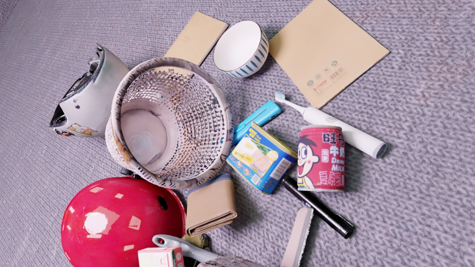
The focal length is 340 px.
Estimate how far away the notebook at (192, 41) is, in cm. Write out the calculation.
Edge pixels: (164, 55), (228, 25)
Actual size across the line of sight ≈ 17.7 cm
Apparent size = √((228 - 164)² + (55 - 25)²) = 71 px
Distance from the camera = focal length × actual size / apparent size = 340 × 17.7 / 71 = 84.8 cm
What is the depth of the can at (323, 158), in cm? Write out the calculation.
Edge pixels: (320, 125), (320, 191)
Actual size across the line of sight ≈ 9.7 cm
Apparent size = 191 - 125 = 66 px
Distance from the camera = focal length × actual size / apparent size = 340 × 9.7 / 66 = 50.0 cm
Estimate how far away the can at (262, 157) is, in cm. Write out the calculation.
Edge pixels: (238, 142), (283, 176)
Actual size across the line of sight ≈ 9.6 cm
Apparent size = √((283 - 238)² + (176 - 142)²) = 56 px
Distance from the camera = focal length × actual size / apparent size = 340 × 9.6 / 56 = 58.3 cm
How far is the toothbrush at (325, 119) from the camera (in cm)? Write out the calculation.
Edge pixels: (274, 97), (385, 153)
Actual size across the line of sight ≈ 20.1 cm
Apparent size = √((385 - 274)² + (153 - 97)²) = 124 px
Distance from the camera = focal length × actual size / apparent size = 340 × 20.1 / 124 = 55.1 cm
